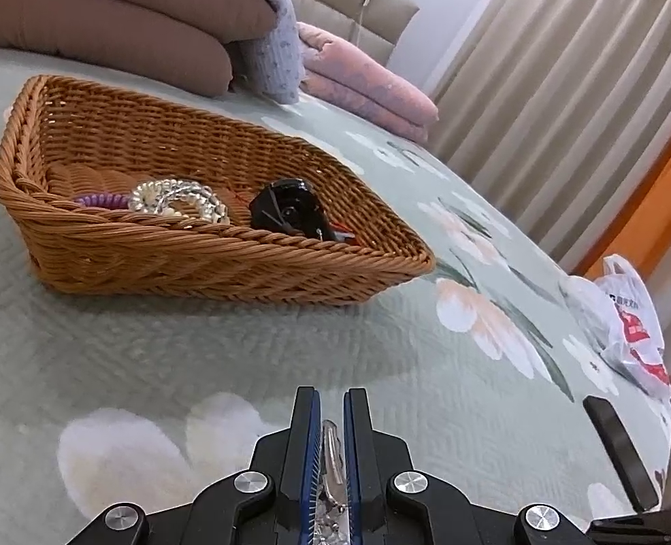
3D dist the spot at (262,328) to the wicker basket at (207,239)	3.4 inches
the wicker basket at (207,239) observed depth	6.8 inches
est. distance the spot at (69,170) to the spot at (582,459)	19.4 inches
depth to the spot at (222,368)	8.0 inches
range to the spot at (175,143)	12.0 inches
